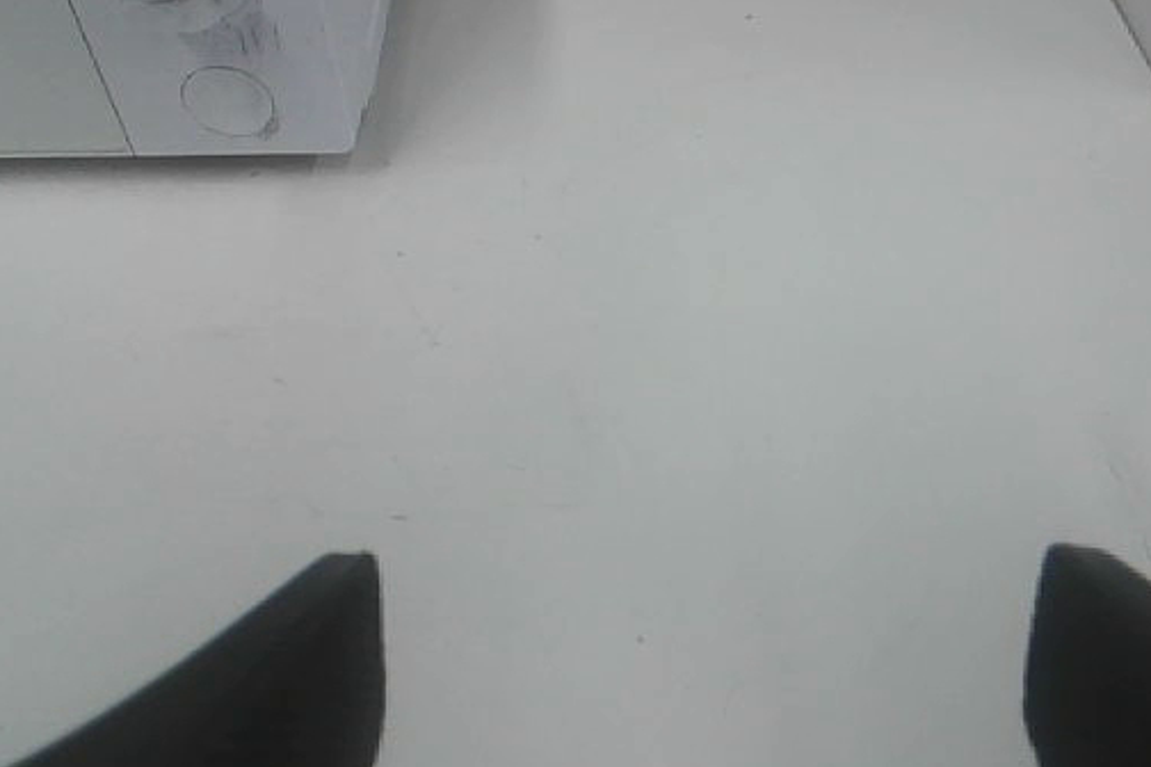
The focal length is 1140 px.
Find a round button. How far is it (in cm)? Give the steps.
Pixel: (229, 99)
Edges: (183, 101), (272, 101)
Apparent size = 272 − 183 = 89 px
Real size ≈ 3.6 cm
Distance from the camera = focal length × real size / apparent size = 1140 × 3.6 / 89 = 46.1 cm
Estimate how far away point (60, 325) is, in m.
0.456
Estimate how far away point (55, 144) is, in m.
0.486
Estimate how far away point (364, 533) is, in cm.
40.4
